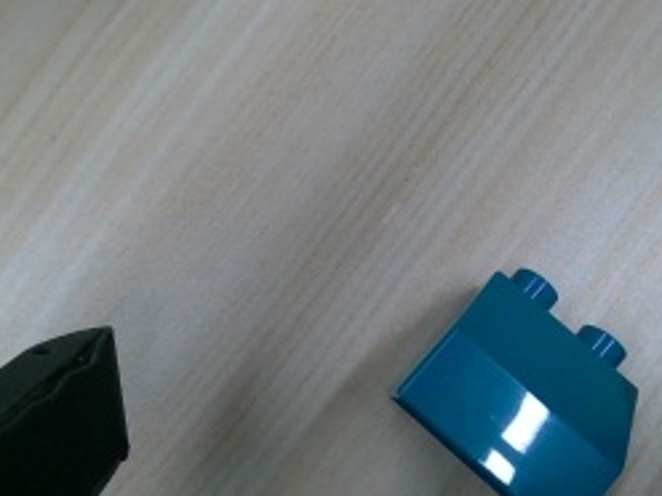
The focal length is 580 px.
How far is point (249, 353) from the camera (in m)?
0.12
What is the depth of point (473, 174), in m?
0.12
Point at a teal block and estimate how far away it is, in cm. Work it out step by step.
Pixel: (519, 401)
Edges: (451, 327), (621, 470)
Size in the image = sqrt((621 - 451)^2 + (470 - 327)^2) = 222 px
Physical size: about 3.1 cm
Distance = focal length * physical size / size in the image = 580 * 3.1 / 222 = 8.1 cm
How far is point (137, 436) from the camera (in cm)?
11.5
